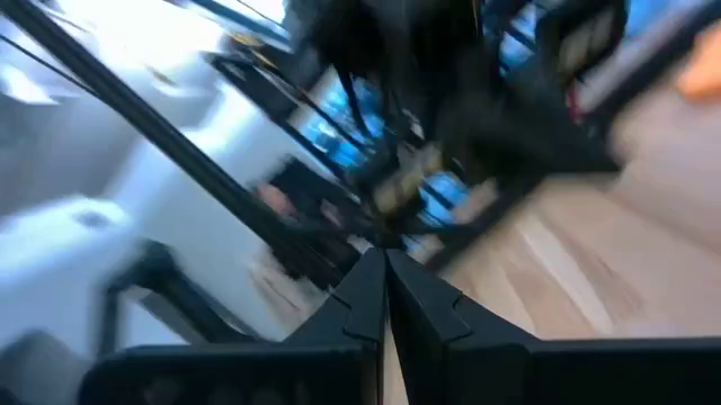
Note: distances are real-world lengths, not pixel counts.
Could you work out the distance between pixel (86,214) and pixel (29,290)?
Roughly 81 centimeters
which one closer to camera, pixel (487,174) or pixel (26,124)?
Pixel (487,174)
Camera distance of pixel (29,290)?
Roughly 306 centimeters
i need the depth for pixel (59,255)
Roughly 328 centimeters
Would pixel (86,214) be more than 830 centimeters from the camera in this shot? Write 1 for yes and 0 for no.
0
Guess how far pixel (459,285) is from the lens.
Roughly 53 centimeters
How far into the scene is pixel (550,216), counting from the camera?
Roughly 46 centimeters
